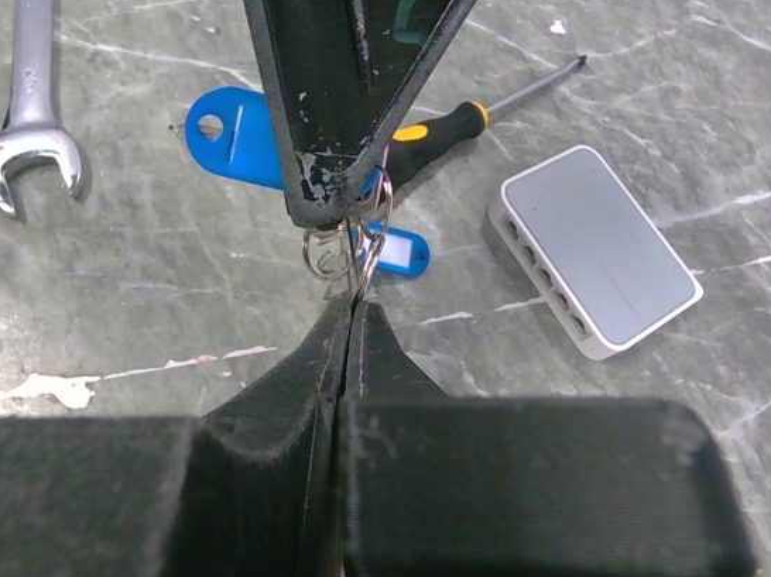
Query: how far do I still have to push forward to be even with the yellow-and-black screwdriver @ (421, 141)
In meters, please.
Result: 0.165m.
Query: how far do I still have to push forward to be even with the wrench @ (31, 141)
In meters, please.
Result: 0.148m.
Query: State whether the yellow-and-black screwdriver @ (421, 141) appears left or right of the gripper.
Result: Right.
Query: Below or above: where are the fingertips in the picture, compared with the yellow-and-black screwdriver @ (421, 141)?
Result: Below.
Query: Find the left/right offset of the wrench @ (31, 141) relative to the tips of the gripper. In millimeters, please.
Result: Left 166mm.
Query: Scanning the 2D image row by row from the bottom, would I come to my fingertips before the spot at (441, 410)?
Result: No.
